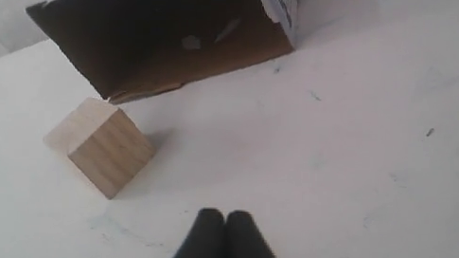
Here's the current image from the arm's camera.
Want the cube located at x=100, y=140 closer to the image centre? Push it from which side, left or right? Left
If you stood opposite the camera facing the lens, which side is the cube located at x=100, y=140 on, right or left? Right
